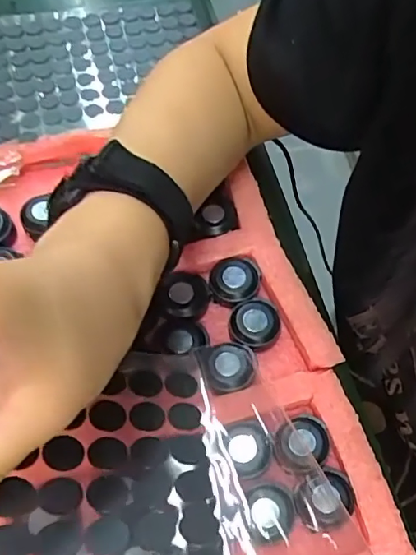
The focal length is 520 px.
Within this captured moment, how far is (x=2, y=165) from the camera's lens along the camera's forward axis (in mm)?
355

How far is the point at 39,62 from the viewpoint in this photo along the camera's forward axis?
449 mm

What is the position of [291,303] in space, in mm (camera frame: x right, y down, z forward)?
(50, 18, 296)

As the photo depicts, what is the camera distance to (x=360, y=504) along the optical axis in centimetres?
23.6

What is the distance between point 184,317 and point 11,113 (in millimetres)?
222

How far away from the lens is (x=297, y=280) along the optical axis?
0.306 meters

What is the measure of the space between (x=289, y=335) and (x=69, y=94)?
255mm

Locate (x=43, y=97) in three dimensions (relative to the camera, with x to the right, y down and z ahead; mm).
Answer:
(-115, -124, 423)

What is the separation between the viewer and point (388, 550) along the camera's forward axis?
0.223 meters

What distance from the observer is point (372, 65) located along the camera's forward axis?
0.232 metres

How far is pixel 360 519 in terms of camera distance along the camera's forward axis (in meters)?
0.232

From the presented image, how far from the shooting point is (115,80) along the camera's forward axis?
43.4cm

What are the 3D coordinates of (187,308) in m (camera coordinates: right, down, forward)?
(-0.009, 0.021, 0.299)

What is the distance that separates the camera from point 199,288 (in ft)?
1.009

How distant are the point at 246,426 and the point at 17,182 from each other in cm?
21.6

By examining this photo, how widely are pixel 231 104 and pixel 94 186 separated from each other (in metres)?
0.118
